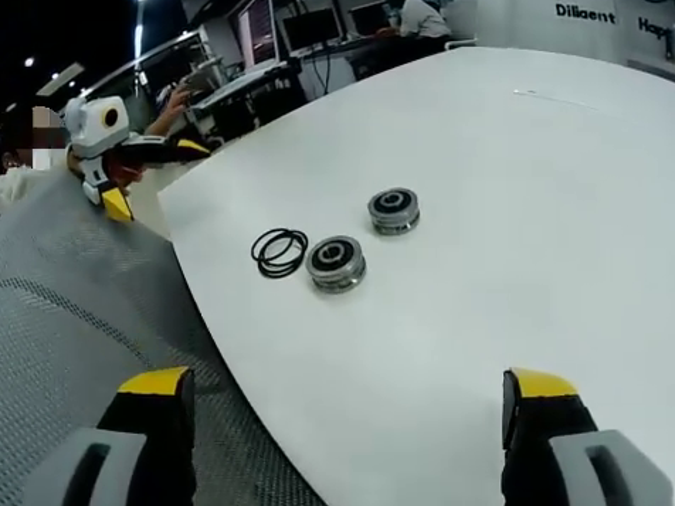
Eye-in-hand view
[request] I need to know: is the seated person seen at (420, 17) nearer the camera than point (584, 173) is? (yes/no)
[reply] No.
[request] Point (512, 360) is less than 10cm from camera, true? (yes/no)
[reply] No.
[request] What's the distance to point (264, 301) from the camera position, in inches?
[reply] 8.9in.
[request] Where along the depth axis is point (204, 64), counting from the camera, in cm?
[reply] 317.5cm.
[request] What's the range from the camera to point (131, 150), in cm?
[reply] 30.4cm.
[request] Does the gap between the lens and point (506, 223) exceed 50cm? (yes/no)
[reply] No.
